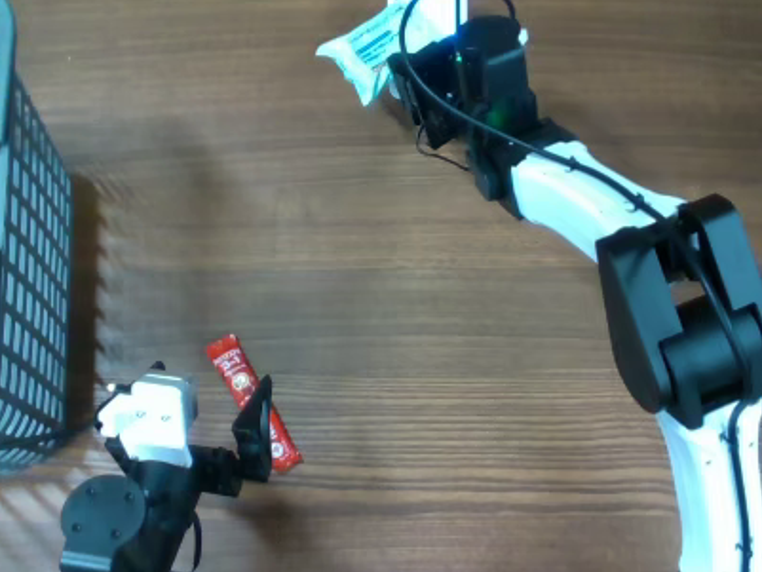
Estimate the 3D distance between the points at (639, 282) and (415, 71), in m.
0.38
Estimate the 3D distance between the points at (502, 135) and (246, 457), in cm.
35.9
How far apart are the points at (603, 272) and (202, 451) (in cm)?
34.4
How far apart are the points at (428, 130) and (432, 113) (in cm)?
3.3
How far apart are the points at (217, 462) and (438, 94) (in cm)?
41.0
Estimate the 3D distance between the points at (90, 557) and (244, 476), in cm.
18.7
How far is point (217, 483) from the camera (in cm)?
71.6
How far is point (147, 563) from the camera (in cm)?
62.0
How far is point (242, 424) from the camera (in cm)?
70.1
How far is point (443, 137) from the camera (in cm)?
90.6
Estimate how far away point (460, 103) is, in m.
0.83
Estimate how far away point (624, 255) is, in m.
0.55
